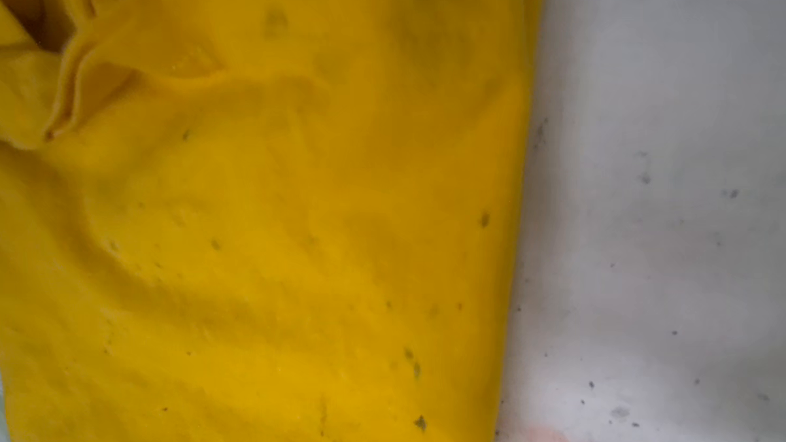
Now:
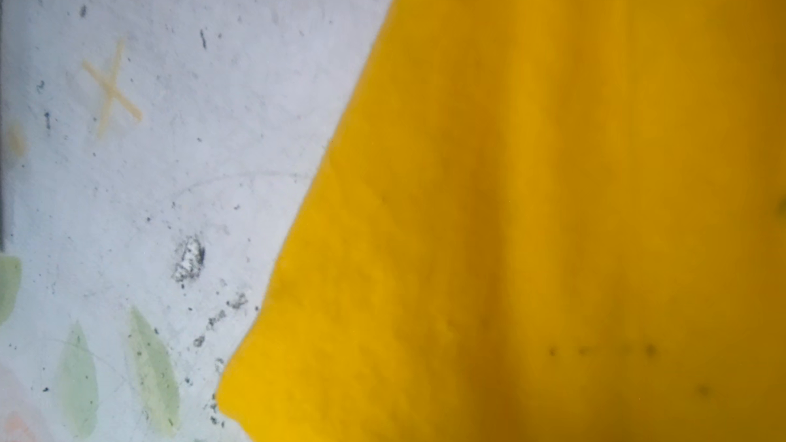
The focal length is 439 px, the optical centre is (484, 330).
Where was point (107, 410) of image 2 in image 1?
out of view
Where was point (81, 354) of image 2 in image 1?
out of view
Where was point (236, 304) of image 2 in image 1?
hidden
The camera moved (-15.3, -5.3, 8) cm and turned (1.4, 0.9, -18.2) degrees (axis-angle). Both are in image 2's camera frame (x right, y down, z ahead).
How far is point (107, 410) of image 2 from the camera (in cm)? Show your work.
Same point in image 1: out of view, so can't triangulate
Depth ~ 17.2 cm
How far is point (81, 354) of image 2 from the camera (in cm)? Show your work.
Same point in image 1: out of view, so can't triangulate
Depth ~ 17.3 cm
